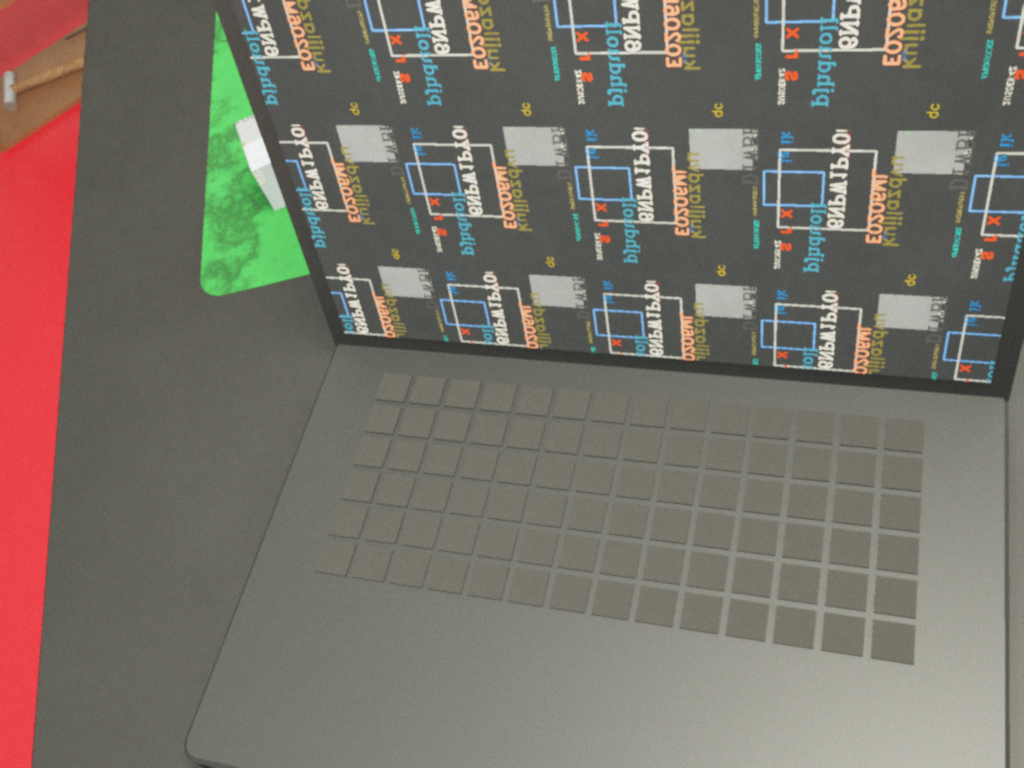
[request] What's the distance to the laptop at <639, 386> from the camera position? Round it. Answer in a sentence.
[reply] The laptop at <639, 386> lies at roughly 50 centimeters from the camera.
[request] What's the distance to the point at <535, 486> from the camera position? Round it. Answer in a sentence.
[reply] The point at <535, 486> lies at roughly 49 centimeters from the camera.
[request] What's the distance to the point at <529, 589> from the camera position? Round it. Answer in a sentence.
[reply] The point at <529, 589> lies at roughly 46 centimeters from the camera.
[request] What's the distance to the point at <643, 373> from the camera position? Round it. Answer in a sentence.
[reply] The point at <643, 373> lies at roughly 51 centimeters from the camera.
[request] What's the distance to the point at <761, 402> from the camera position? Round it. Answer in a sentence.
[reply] The point at <761, 402> lies at roughly 49 centimeters from the camera.
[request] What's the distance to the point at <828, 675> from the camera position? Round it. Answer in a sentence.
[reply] The point at <828, 675> lies at roughly 41 centimeters from the camera.
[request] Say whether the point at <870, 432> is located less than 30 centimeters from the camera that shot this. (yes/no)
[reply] No.
